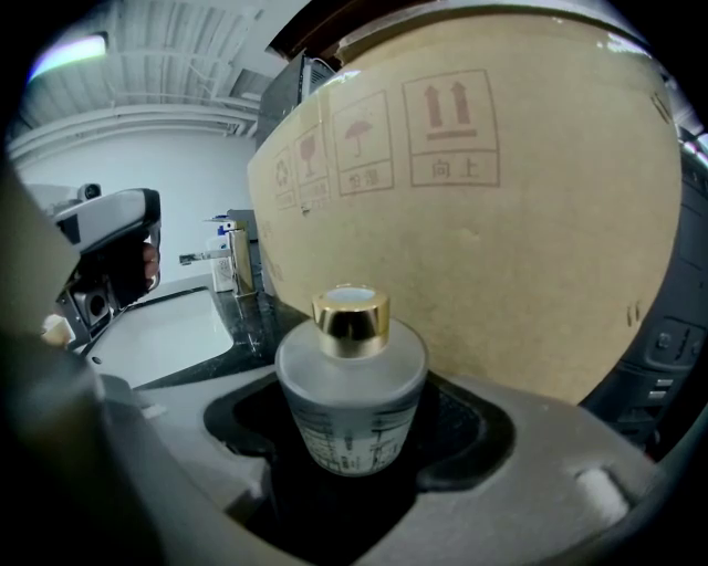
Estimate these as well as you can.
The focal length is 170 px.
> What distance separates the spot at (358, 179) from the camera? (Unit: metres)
Approximately 0.112 m.
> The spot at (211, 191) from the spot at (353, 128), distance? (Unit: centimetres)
It's about 254.8 cm.
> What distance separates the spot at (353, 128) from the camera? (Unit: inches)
3.8 in or so.
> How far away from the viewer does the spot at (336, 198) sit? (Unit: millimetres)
133 mm, roughly.
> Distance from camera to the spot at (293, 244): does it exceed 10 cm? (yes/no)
yes
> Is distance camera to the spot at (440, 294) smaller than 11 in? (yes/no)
yes
